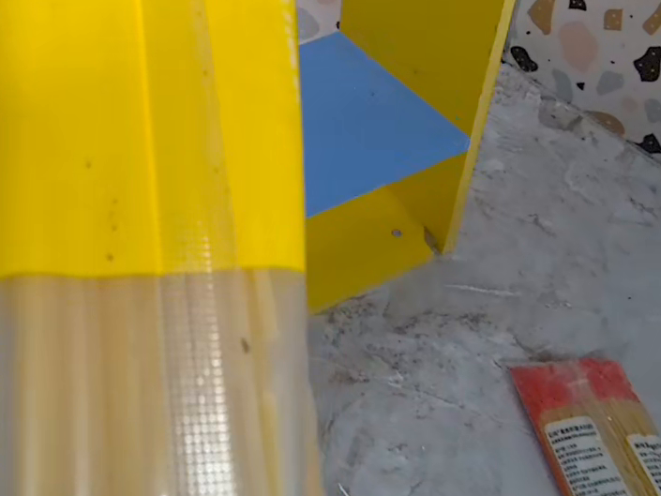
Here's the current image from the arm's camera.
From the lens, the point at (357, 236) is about sixty-eight centimetres away.
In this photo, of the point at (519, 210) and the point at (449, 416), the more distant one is the point at (519, 210).
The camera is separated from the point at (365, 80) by sixty-three centimetres.
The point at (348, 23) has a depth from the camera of sixty-seven centimetres.
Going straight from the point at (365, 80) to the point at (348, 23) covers eight centimetres.
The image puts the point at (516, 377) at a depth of fifty-nine centimetres.
